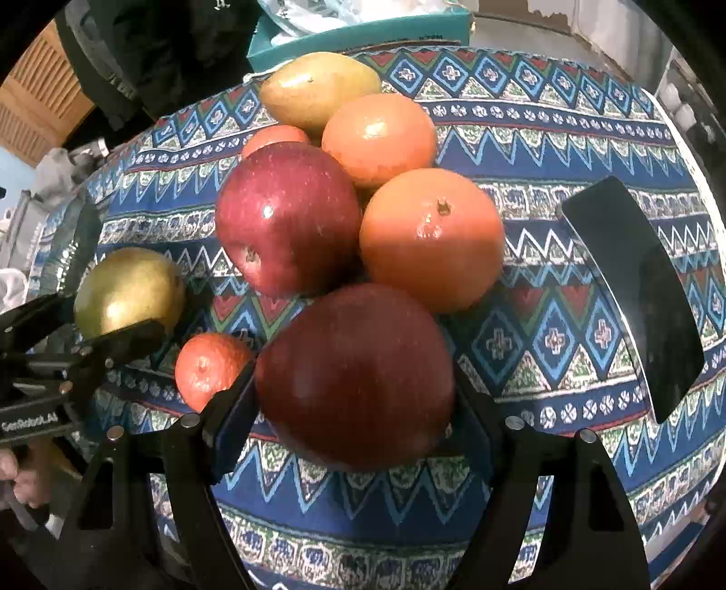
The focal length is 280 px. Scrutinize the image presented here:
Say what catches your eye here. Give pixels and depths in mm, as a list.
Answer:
- dark red apple (359, 377): 76 mm

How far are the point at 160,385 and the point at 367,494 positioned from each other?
155mm

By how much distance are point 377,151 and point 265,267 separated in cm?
7.5

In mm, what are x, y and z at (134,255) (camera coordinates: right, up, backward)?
(-123, 21, -122)

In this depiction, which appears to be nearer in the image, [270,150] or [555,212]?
[270,150]

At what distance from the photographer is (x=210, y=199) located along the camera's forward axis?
7.68 inches

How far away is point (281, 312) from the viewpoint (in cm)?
16.1

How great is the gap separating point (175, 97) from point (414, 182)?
626 mm

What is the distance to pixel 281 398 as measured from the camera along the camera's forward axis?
3.24 inches

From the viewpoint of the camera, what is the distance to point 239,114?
208mm

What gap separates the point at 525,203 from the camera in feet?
0.473

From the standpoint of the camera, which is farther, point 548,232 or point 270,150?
point 548,232

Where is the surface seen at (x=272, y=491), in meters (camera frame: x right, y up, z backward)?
(-0.043, -0.107, -0.120)

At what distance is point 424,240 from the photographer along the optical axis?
101 mm

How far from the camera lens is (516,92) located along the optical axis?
0.152 metres

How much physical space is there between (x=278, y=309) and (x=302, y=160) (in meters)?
0.088

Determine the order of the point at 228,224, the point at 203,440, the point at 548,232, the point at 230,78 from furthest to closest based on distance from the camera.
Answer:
the point at 230,78, the point at 548,232, the point at 228,224, the point at 203,440

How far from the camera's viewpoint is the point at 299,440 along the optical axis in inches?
3.11
